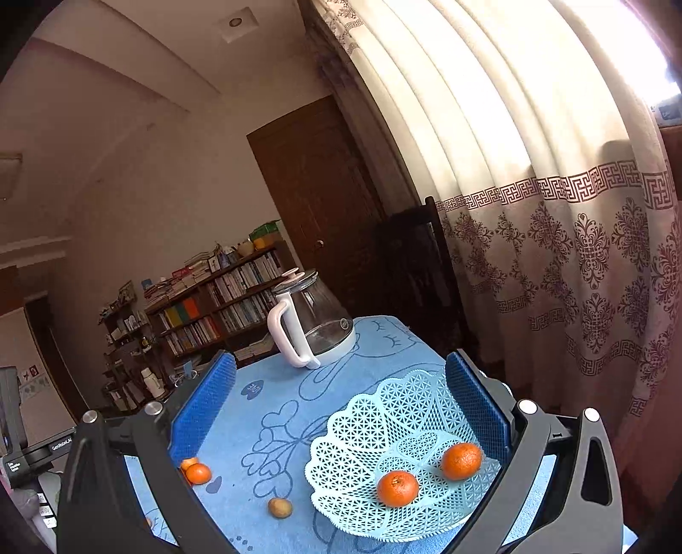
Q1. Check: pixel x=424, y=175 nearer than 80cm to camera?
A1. no

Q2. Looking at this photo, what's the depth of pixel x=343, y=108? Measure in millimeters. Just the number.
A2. 1571

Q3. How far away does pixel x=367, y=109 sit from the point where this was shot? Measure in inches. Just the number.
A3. 57.6

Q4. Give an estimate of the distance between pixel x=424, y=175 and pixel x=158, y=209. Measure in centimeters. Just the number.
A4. 240.6

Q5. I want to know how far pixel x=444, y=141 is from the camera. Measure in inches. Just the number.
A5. 29.1

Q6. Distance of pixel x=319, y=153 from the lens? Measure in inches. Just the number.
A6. 77.5

